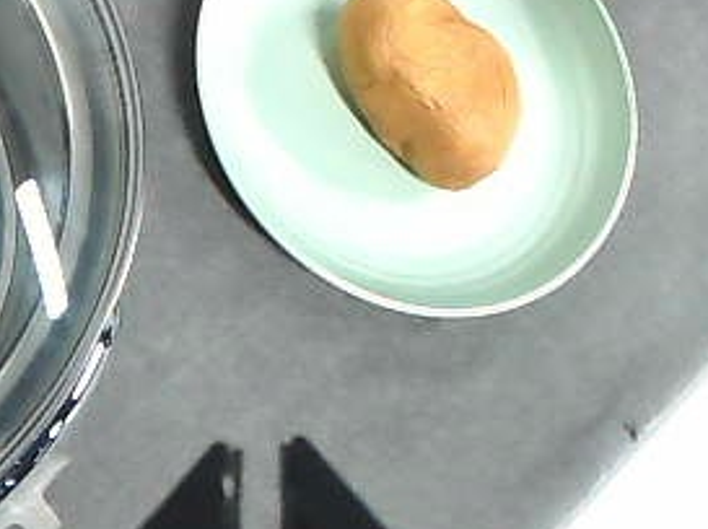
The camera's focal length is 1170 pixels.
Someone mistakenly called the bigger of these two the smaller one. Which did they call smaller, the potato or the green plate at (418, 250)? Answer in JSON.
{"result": "the green plate"}

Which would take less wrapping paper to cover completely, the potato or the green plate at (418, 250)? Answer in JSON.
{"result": "the potato"}

